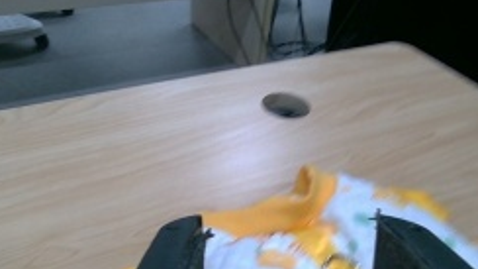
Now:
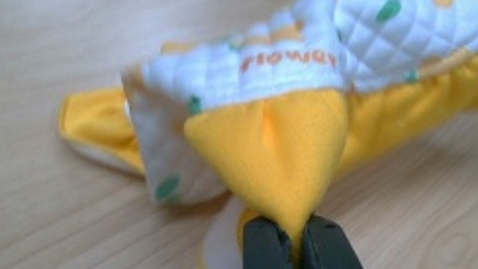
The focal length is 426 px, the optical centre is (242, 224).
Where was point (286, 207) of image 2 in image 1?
out of view
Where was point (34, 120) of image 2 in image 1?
out of view
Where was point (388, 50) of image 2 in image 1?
out of view
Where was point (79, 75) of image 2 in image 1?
out of view
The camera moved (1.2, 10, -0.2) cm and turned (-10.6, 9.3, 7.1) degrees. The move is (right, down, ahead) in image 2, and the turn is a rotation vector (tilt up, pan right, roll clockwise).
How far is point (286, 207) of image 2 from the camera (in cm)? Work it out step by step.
Match in image 1: out of view, so can't triangulate
Depth ≈ 10.8 cm
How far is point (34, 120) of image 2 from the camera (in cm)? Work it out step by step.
Match in image 1: out of view, so can't triangulate
Depth ≈ 22.3 cm
